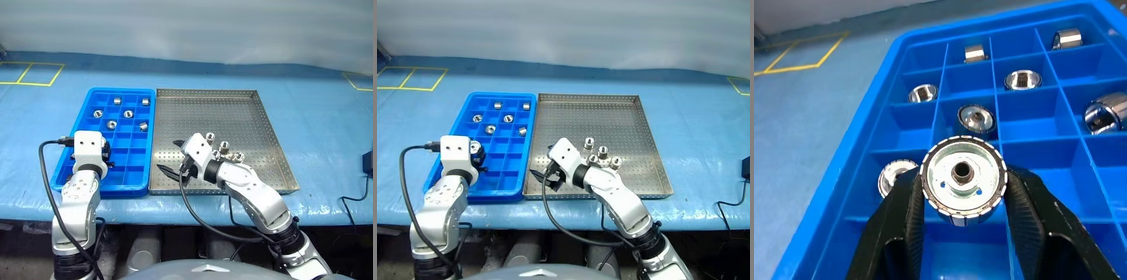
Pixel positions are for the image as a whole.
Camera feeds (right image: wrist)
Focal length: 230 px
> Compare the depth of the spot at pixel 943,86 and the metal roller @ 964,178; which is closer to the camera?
metal roller @ 964,178
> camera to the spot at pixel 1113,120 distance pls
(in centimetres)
17.6
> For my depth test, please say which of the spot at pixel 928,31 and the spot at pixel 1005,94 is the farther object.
spot at pixel 928,31
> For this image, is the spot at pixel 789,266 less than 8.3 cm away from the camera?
No
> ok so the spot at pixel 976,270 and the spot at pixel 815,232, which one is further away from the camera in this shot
spot at pixel 976,270
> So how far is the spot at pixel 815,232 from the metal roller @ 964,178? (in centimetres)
8.7
